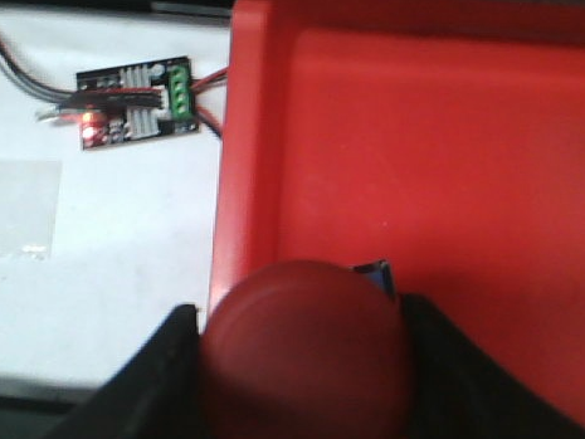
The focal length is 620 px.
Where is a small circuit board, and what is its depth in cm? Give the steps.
Position in the image: (135, 102)
Edges: (80, 111), (192, 94)
Apparent size = sqrt((192 - 80)**2 + (111 - 94)**2) = 113 px
True size ~ 4.7 cm
Distance = focal length * true size / apparent size = 620 * 4.7 / 113 = 25.8 cm
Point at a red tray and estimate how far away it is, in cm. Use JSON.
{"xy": [506, 150], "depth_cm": 26.2}
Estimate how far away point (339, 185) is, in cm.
25.7
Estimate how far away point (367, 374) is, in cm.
9.5
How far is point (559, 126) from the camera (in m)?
0.265
